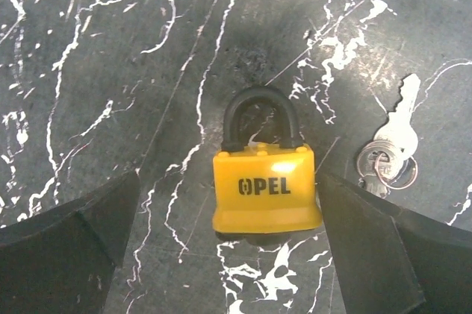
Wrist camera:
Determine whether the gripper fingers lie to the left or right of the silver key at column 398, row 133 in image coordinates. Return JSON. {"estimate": "left"}
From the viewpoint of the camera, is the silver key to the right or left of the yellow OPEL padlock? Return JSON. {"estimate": "right"}
